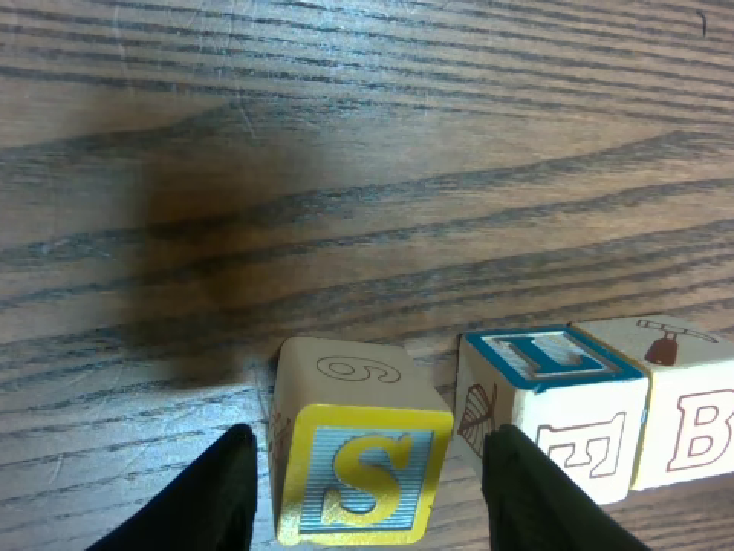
<question>As pictured, is the whitish block at (707,372) to the left or the right of the gripper fingers?</question>
<answer>right</answer>
<question>To move the whitish block at (707,372) onto the spot where the yellow-faced block at (363,420) is, which way and how far in camera left/right, up/down and forward/back? Use cm.</question>
<answer>7.3cm to the left; 0.4cm down; 1.9cm back</answer>
